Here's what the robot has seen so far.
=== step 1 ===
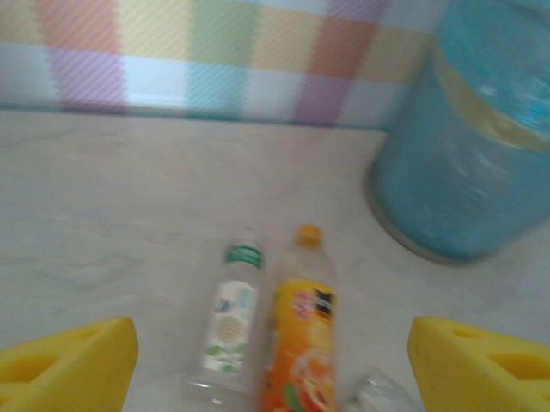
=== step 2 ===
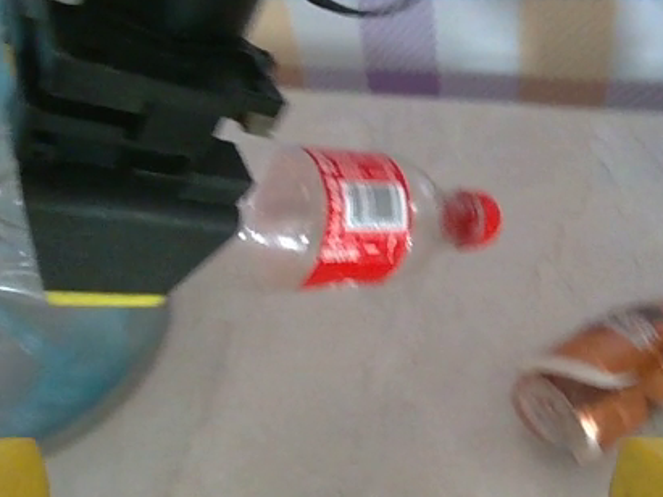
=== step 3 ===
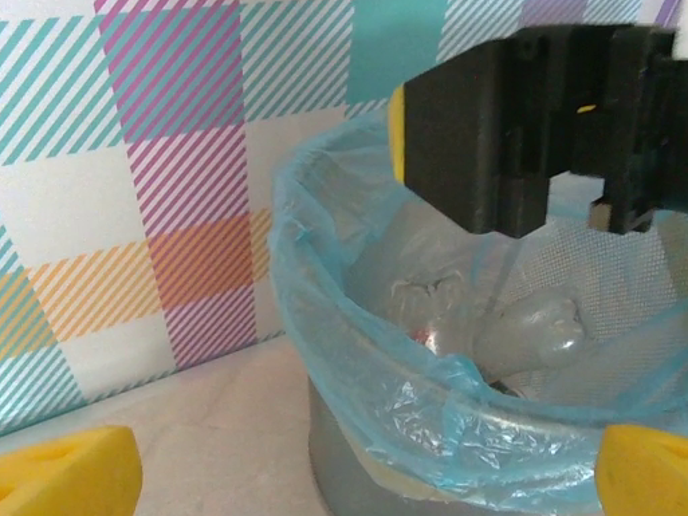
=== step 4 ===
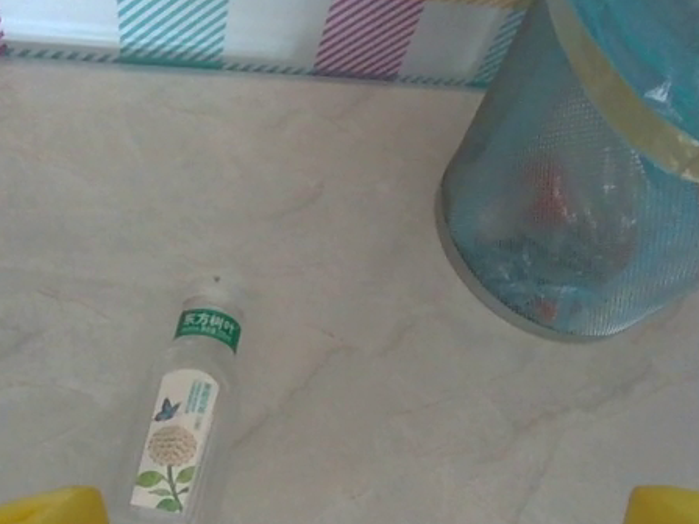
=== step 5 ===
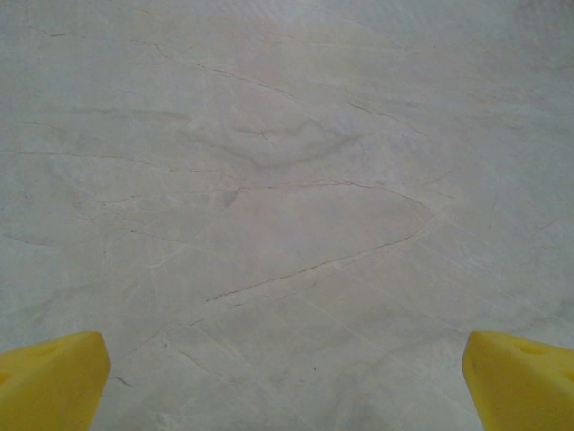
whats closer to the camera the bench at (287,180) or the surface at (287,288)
the surface at (287,288)
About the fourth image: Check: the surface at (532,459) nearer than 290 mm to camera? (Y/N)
N
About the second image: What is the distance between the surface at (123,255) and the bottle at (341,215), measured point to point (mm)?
104 mm
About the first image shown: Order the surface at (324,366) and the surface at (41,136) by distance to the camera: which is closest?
the surface at (324,366)
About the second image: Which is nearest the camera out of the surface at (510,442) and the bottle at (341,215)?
the bottle at (341,215)
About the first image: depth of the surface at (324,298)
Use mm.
307 mm
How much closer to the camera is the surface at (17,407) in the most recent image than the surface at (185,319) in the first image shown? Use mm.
264 mm
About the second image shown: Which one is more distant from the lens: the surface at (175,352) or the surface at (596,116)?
the surface at (596,116)
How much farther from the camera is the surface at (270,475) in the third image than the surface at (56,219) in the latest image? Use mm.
307 mm
